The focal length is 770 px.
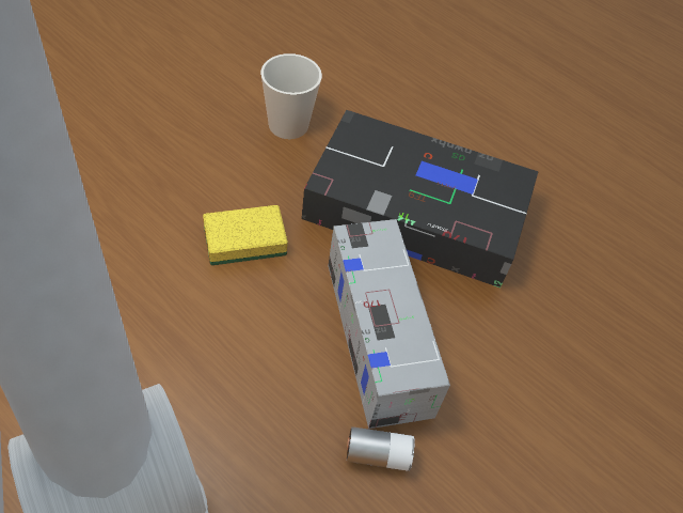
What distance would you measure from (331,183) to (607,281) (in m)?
0.345

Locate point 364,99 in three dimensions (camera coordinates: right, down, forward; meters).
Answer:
(0.031, -0.214, 1.052)

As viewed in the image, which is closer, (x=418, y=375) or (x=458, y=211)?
(x=418, y=375)

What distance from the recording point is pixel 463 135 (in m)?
1.030

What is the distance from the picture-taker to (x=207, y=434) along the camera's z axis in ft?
2.450

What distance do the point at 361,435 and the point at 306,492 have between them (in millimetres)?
74

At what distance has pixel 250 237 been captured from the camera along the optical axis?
33.88 inches

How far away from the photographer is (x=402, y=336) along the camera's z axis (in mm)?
747

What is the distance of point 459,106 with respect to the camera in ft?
3.487

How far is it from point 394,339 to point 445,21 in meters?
0.622

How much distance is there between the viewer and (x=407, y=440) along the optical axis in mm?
729

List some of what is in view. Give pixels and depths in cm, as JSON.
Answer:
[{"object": "box", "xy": [385, 325], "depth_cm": 75.2}, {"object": "battery", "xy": [380, 449], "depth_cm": 72.2}, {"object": "cup", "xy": [286, 106], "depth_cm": 93.7}]

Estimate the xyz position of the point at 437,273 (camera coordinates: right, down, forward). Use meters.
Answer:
(0.111, 0.019, 0.890)

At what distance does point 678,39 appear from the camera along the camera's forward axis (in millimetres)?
1203

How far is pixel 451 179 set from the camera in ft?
2.958

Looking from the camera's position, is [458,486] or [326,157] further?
[326,157]

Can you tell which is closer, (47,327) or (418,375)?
(47,327)

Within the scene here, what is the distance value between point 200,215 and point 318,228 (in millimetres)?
141
